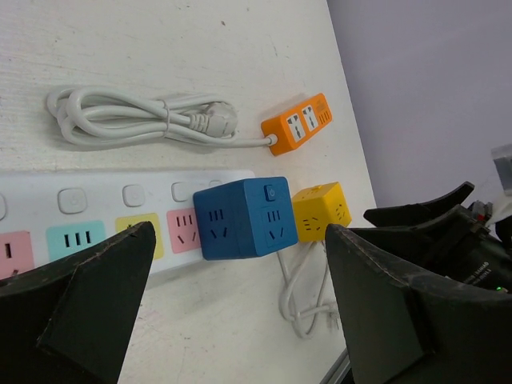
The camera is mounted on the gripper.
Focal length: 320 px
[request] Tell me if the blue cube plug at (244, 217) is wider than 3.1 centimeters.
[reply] Yes.
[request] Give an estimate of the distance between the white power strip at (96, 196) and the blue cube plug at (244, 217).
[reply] They're about 10.1 centimeters apart.
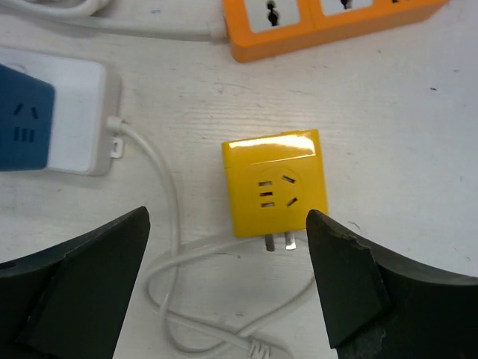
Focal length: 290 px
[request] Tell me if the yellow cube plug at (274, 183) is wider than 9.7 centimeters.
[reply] No.
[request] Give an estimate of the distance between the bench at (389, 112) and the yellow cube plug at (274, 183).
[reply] They're about 12.5 centimeters apart.
